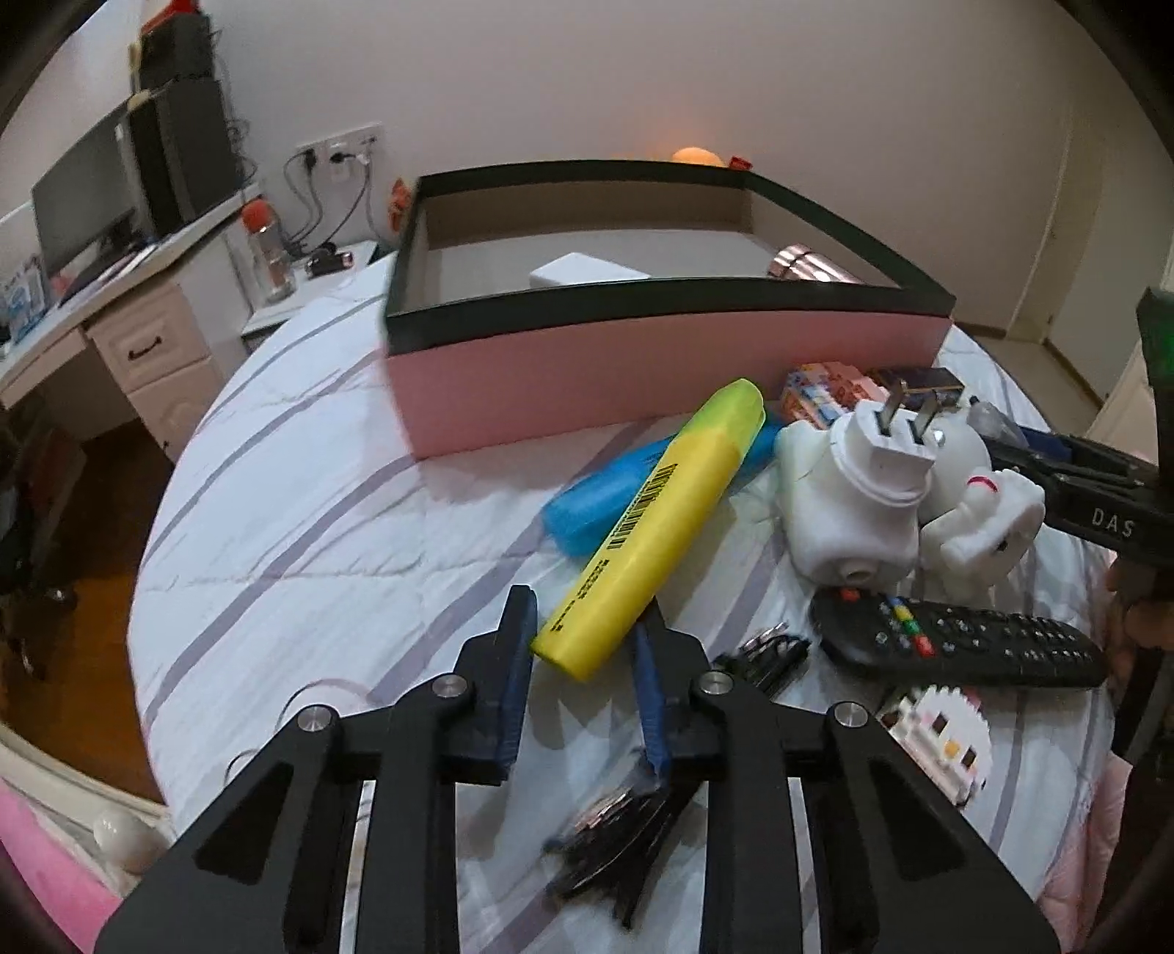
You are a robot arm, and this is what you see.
Would you mind estimating how wide the yellow highlighter is, in mm? Return JSON.
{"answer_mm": 18}

